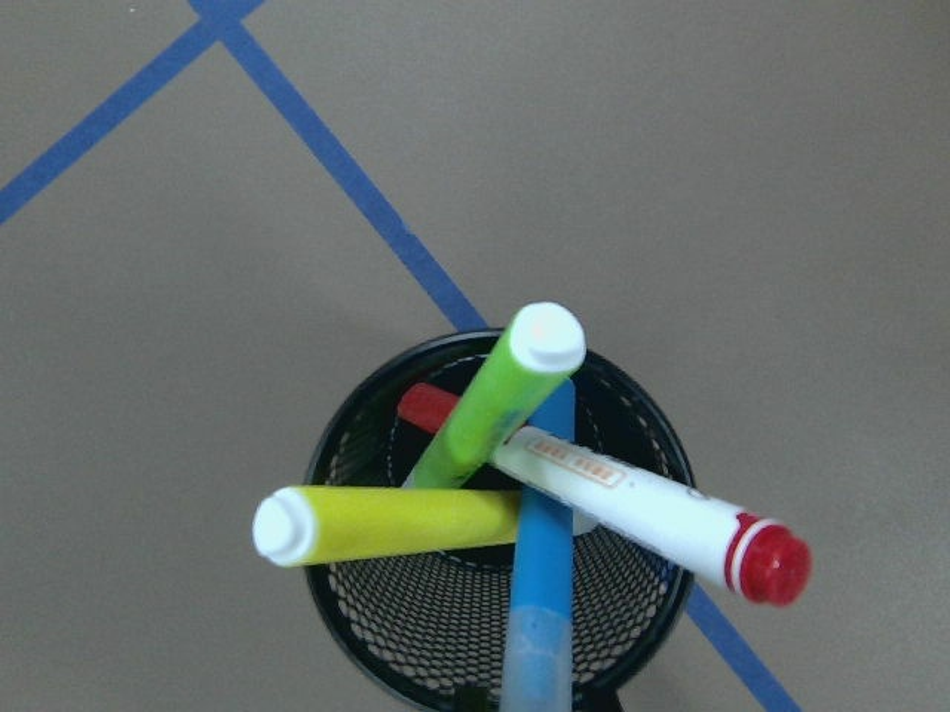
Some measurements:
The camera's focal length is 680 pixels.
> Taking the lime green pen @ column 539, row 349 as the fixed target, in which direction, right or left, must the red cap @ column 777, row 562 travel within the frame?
left
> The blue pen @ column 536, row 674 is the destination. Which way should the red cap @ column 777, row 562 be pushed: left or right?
left
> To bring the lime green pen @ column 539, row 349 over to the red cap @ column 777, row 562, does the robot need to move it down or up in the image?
down
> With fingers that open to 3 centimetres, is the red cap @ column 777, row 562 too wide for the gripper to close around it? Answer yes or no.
no
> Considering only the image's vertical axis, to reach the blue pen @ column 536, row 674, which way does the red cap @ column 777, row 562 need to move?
down
